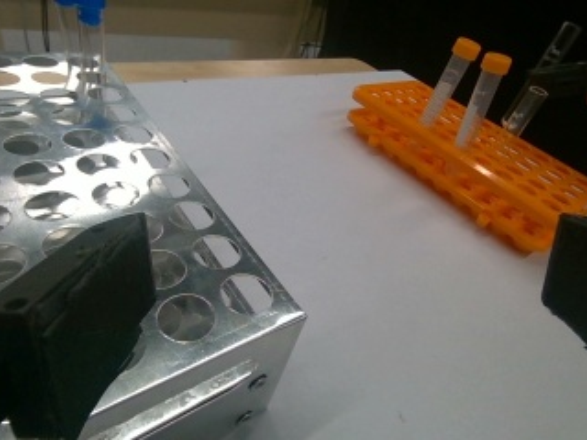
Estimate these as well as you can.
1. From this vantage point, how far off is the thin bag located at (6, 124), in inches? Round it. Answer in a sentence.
I can't spot any thin bag.
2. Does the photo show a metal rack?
yes
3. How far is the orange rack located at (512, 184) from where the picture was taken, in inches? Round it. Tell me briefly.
13 in from the camera.
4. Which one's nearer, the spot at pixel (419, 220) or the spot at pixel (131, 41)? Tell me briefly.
The spot at pixel (419, 220), I think.
